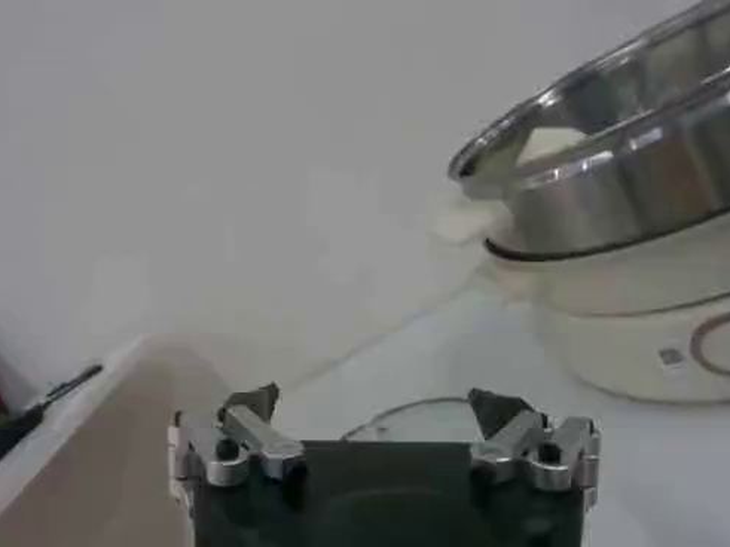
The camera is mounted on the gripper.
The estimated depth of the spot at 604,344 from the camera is 0.370 m.
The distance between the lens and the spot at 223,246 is 0.718 m.
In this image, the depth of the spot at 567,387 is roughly 0.452 m.
